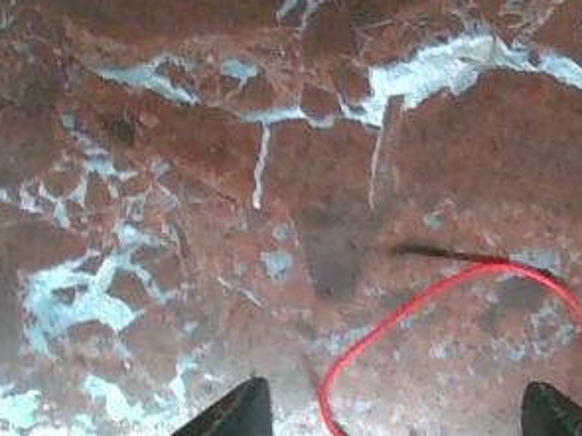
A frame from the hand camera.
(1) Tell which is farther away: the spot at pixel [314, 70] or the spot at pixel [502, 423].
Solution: the spot at pixel [502, 423]
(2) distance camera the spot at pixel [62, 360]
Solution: 19.2 centimetres
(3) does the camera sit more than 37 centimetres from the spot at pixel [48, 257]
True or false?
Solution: false
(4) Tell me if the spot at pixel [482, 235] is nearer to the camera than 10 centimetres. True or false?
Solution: false
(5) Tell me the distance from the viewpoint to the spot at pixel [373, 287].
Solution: 20.2 centimetres
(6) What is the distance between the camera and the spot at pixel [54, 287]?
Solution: 18.7 centimetres
